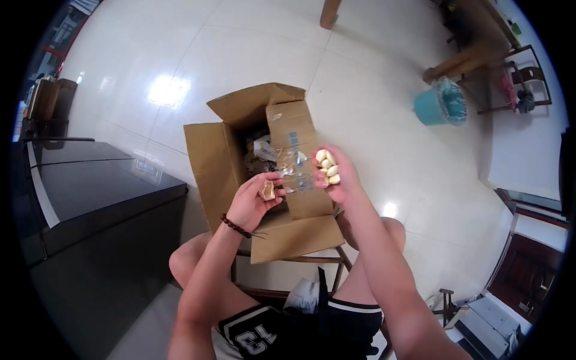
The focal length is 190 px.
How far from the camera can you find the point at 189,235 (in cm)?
91.0

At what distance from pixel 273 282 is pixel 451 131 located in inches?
51.17

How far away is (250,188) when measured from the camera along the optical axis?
1.170 feet

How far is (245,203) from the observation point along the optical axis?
345 millimetres

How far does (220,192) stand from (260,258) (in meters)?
0.220

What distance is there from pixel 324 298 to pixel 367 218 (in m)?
0.310

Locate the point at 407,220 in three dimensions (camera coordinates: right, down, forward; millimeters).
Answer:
(697, 270, 944)

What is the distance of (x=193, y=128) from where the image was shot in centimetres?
45.6

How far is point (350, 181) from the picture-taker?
0.351 meters

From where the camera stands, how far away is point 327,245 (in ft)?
1.521

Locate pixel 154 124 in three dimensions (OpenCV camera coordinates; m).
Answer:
(-0.812, -0.305, 0.833)

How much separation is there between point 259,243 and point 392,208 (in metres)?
0.803

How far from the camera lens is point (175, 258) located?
0.332 m

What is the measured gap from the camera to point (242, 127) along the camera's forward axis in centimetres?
61.3

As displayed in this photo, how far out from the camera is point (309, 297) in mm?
455

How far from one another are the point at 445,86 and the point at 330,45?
2.158 feet

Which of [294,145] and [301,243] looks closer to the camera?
[301,243]

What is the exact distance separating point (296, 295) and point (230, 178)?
1.341 ft

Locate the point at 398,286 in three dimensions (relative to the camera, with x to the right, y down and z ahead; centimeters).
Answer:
(19.5, 20.2, 25.2)
